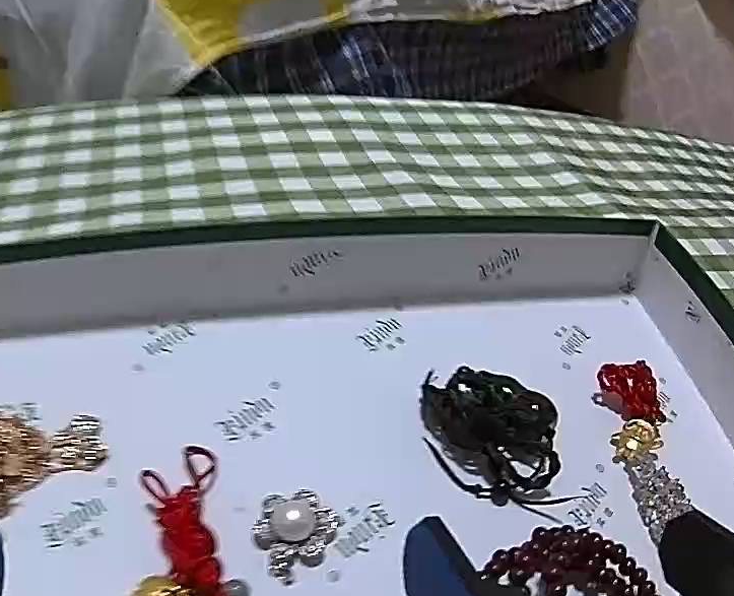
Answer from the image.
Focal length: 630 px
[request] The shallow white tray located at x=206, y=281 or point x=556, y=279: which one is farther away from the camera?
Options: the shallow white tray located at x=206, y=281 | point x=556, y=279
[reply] point x=556, y=279
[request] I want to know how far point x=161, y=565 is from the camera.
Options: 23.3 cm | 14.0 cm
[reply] 14.0 cm
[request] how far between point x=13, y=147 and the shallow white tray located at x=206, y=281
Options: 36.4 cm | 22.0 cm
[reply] 22.0 cm
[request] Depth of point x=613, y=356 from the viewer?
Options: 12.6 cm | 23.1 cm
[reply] 23.1 cm
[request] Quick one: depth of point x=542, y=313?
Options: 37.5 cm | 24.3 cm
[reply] 24.3 cm
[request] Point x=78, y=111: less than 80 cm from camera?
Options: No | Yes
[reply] Yes
